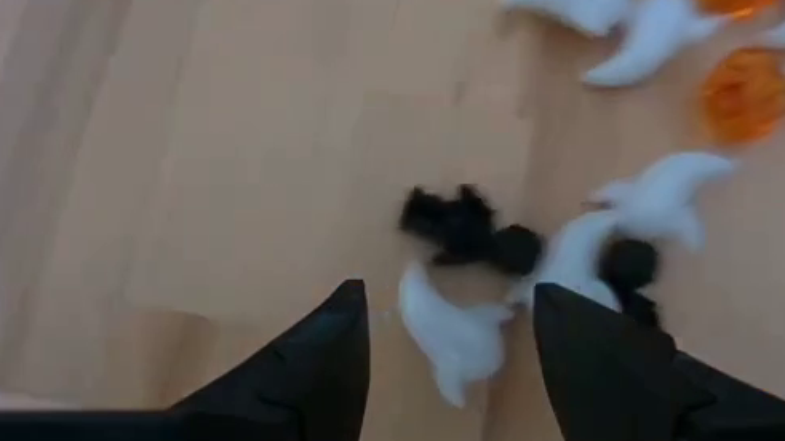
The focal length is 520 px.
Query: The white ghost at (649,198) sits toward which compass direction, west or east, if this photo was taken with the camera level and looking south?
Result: West.
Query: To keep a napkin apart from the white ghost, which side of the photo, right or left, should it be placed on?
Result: Left.
